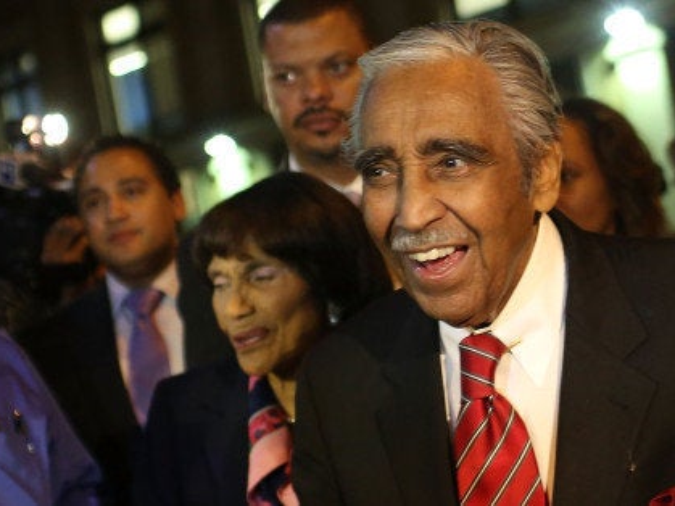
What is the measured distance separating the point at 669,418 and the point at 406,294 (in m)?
0.63

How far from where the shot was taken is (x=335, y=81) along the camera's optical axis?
355 centimetres

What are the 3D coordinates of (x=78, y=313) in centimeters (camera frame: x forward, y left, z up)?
(393, 88, -20)

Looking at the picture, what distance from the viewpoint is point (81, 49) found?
63.1 feet

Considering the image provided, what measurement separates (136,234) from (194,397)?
117 centimetres

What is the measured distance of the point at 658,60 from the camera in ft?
38.1

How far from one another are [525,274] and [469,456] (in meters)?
0.35

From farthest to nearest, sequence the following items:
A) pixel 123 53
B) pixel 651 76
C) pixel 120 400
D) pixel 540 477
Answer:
pixel 123 53, pixel 651 76, pixel 120 400, pixel 540 477

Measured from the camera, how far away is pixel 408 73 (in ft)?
6.67

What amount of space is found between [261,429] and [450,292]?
0.99 meters

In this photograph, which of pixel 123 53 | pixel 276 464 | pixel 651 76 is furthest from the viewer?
pixel 123 53

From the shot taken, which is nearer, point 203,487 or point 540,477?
point 540,477

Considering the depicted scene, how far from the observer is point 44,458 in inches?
115

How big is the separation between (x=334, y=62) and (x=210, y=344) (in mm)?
948

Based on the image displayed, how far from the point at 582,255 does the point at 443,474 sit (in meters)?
0.48

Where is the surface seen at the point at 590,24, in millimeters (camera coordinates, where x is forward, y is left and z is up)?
(12183, -2699, 2434)

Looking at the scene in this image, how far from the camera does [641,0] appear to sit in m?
11.7

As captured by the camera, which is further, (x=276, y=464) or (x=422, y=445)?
(x=276, y=464)

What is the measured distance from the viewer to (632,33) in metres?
11.7

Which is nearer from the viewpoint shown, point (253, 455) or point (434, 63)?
point (434, 63)

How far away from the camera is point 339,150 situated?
3.53m

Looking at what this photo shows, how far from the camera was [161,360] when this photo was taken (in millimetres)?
3831

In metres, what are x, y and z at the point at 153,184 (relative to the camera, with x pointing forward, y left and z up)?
(4.21, 0.67, 0.25)
